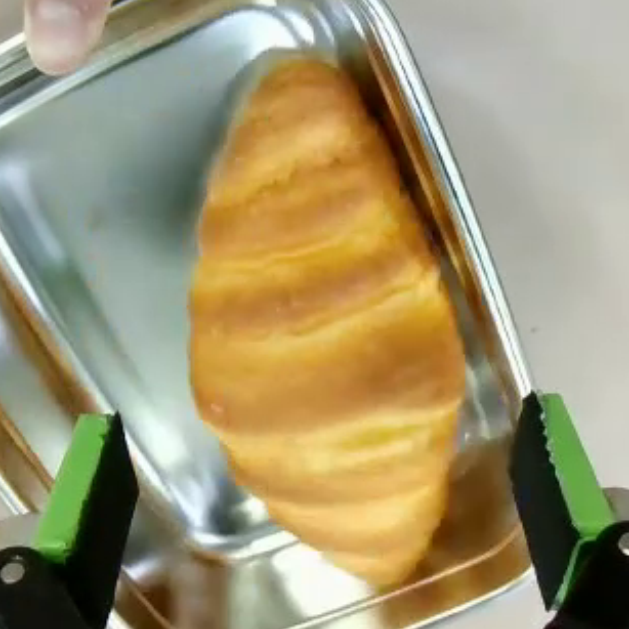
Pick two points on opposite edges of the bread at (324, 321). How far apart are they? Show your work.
Real size ~ 6.1 cm
Opposite edges: (191, 321), (453, 321)
Size in pixels = 453 - 191 = 262 px
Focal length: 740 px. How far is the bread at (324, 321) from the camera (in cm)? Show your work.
Depth = focal length * real size / size in pixels = 740 * 6.1 / 262 = 17.2 cm
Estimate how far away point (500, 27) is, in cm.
18.9
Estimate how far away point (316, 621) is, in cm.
20.6
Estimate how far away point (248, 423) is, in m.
0.172
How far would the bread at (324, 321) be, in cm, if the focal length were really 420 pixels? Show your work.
Depth = focal length * real size / size in pixels = 420 * 6.1 / 262 = 9.8 cm
